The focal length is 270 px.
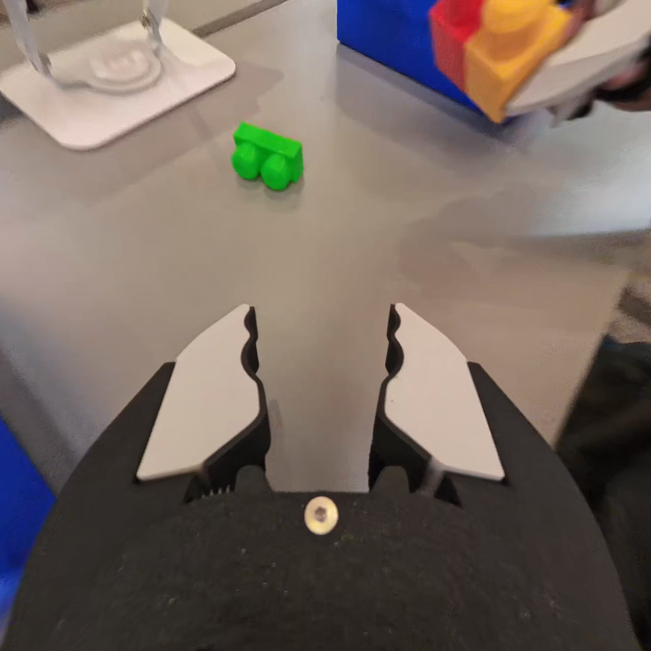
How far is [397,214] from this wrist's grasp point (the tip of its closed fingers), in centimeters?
18.0

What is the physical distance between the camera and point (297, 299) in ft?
0.758

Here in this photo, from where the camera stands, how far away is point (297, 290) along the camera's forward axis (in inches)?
9.21

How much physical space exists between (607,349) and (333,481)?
1.229ft

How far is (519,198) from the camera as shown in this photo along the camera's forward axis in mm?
291

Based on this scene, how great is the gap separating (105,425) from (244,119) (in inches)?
13.12

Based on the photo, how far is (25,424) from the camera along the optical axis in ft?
0.603

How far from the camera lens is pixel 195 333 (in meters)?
0.214

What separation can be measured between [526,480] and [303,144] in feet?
1.133

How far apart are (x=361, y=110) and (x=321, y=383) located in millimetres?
333

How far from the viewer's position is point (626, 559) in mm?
214

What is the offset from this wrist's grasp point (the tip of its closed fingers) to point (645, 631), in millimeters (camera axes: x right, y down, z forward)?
(226, 225, 49)

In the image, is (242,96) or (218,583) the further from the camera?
(242,96)

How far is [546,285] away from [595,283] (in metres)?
0.050

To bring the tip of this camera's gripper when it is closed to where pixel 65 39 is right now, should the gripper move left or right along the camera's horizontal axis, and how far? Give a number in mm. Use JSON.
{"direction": "left", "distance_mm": 329}

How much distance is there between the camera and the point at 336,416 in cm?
19.7

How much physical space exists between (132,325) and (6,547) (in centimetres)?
13.5

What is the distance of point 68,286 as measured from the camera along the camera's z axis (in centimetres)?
22.3

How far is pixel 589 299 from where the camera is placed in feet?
0.812

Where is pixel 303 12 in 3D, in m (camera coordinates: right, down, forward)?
(-0.034, -0.473, 0.412)

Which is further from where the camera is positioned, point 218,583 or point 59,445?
point 59,445

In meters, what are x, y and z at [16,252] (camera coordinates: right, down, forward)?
(-0.262, -0.062, 0.232)

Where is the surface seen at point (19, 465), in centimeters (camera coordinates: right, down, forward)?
(-18.4, 8.4, 16.4)

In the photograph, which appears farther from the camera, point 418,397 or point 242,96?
point 242,96

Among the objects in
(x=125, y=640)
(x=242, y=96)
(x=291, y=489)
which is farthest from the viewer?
(x=242, y=96)

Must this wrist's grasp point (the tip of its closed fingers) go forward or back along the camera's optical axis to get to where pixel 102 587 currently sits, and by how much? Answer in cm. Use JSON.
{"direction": "back", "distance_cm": 10.2}

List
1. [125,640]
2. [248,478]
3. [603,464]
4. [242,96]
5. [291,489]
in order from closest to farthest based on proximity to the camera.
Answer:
[125,640] → [248,478] → [291,489] → [603,464] → [242,96]
